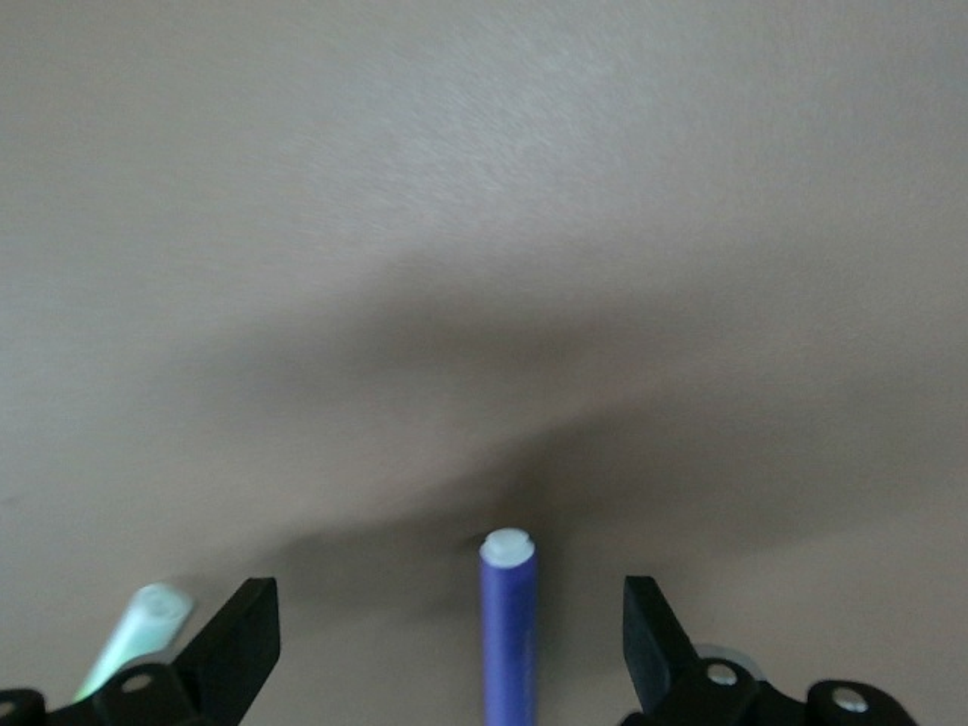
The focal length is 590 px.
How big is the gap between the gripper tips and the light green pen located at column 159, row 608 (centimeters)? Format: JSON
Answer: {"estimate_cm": 9.2}
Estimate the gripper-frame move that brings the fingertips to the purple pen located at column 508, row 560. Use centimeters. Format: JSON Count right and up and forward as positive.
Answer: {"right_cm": 1.6, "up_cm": 0.9, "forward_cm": 0.0}
